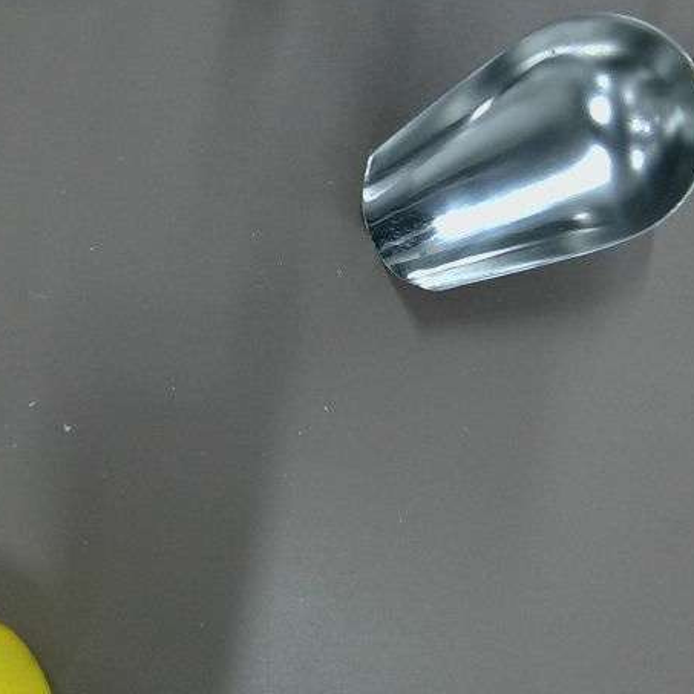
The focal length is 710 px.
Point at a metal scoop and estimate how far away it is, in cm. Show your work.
Location: (547, 141)
Edge pixels: (575, 19), (635, 235)
Apparent size = √((635 - 575)² + (235 - 19)²) = 224 px
Physical size ≈ 9.8 cm
Depth = focal length · physical size / apparent size = 710 · 9.8 / 224 = 31.1 cm
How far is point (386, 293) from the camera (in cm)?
33.5
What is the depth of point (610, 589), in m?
0.33
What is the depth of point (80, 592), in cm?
32.3
